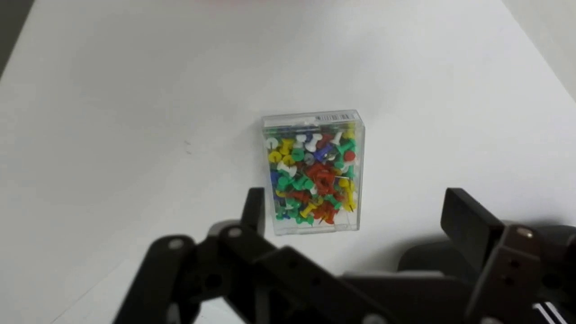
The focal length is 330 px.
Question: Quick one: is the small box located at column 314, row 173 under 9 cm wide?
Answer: Yes.

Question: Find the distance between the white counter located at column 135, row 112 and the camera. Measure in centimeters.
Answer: 22.7

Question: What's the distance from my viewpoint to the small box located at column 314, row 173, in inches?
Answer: 9.1

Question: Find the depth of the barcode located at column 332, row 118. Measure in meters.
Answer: 0.222

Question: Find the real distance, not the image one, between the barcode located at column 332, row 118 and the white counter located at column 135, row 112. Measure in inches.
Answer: 5.3

